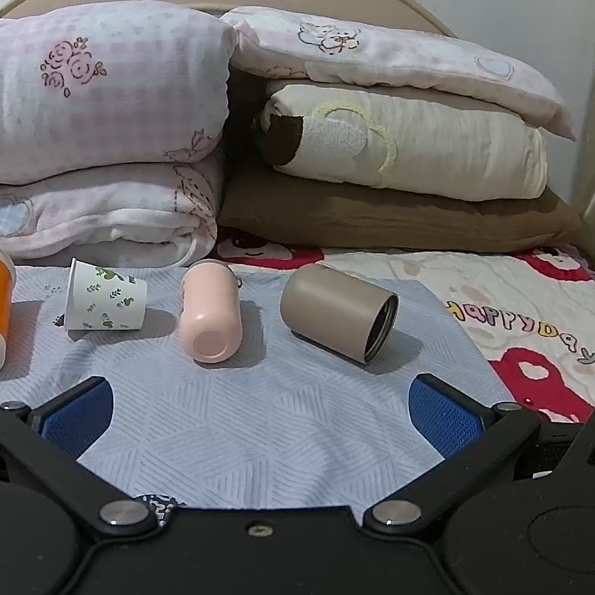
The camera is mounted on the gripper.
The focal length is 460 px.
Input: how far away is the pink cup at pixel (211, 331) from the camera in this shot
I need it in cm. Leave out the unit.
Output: 39.9
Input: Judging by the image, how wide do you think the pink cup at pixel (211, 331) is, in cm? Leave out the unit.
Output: 5.2
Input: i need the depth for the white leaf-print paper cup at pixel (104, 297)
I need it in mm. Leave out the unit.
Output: 418
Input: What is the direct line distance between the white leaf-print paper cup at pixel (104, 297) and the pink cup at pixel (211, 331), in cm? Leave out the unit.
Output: 10.9
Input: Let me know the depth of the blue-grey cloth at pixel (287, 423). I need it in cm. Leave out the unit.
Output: 35.9
